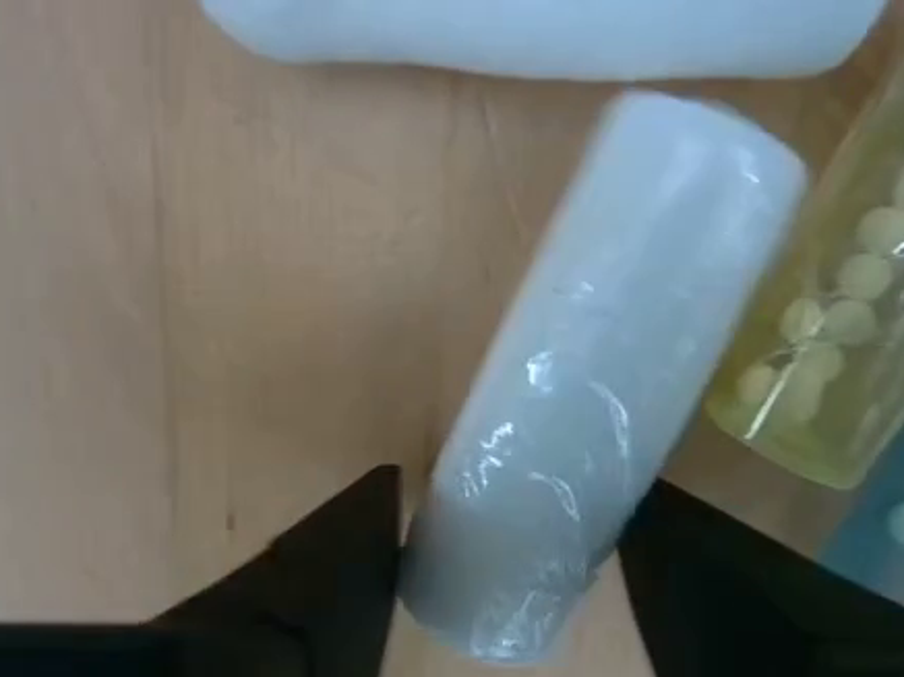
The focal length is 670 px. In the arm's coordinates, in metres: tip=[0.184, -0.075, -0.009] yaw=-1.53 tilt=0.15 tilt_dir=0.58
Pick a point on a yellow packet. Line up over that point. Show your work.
Yellow packet: pixel (894, 270)
Where the gripper would land: (504, 496)
Offset right in the image ≈ 0.050 m
Offset up in the image ≈ 0.037 m
Image right, in the arm's axes = (cos(yaw), sin(yaw)) = (cos(-1.53), sin(-1.53)) = (0.041, -0.999)
Image up, in the arm's axes = (-sin(yaw), cos(yaw)) = (0.999, 0.041)
Move = offset right × image right + offset up × image up = 0.050 × (0.041, -0.999) + 0.037 × (0.999, 0.041) = (0.039, -0.048) m
Goal = tip + move = (0.184, -0.075) + (0.039, -0.048) = (0.223, -0.123) m
Length of the move = √(0.039² + (-0.048)²) = 0.062 m
Lined up before the move (within 0.02 m)? 0.062 ≥ 0.02, so no
